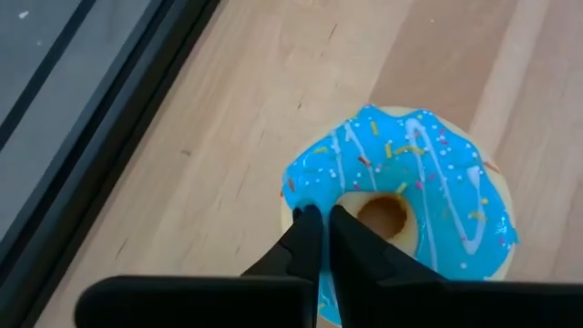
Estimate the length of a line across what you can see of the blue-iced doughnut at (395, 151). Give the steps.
Real size ≈ 7.4 cm
Edge pixels: (303, 151), (512, 218)
Size in pixels = √((512 − 303)² + (218 − 151)²) = 219 px
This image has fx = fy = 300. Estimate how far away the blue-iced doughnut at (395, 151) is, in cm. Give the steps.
Distance from the camera = focal length × real size ÷ size in pixels = 300 × 7.4 ÷ 219 = 10.1 cm
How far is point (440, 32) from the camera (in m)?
0.14
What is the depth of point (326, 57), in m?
0.15
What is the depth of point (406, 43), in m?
0.14
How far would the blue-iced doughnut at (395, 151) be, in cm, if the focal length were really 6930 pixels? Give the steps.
Distance from the camera = focal length × real size ÷ size in pixels = 6930 × 7.4 ÷ 219 = 234.2 cm
